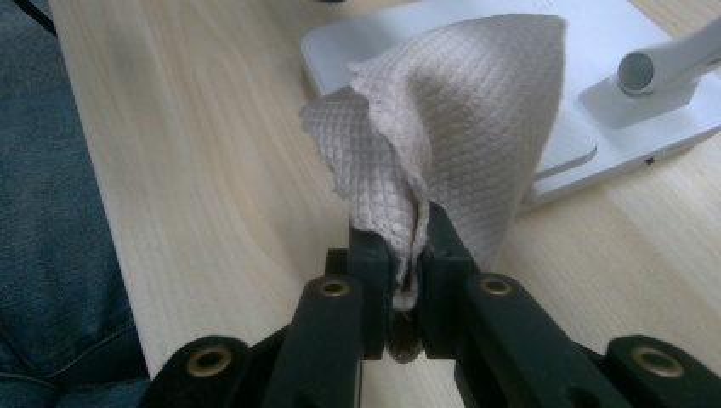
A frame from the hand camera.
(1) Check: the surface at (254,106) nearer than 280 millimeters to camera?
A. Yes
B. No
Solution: A
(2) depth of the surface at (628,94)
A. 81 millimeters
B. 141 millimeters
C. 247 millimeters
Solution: B
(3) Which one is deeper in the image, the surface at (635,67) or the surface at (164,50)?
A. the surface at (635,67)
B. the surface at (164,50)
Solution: B
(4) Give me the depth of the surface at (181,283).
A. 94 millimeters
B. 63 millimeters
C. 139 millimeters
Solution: C
